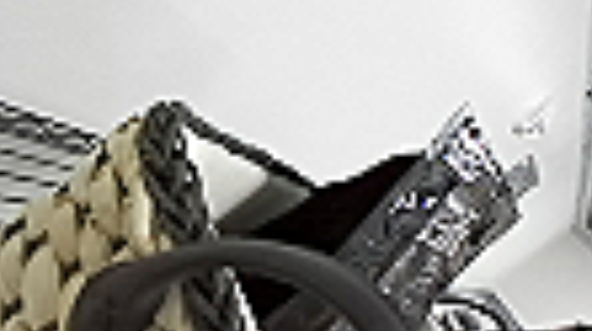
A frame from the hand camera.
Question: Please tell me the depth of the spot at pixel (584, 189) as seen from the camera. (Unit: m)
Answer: about 2.57 m

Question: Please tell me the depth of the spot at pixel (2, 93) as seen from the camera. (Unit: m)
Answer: about 0.54 m

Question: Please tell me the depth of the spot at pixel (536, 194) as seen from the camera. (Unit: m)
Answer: about 2.21 m

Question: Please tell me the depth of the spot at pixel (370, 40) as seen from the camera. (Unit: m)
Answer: about 0.80 m

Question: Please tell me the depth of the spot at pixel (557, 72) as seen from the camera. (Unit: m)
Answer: about 1.28 m

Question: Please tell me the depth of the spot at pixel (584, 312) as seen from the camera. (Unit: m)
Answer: about 3.61 m

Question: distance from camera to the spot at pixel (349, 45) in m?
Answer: about 0.78 m

